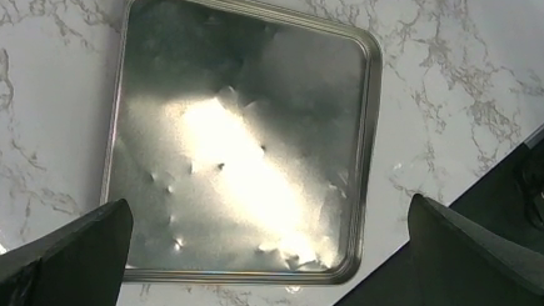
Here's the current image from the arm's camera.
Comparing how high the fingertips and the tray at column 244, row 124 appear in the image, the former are lower.
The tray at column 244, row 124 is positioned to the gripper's left.
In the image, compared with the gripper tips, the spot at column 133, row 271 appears lower.
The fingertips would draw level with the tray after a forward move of 14.3 centimetres.
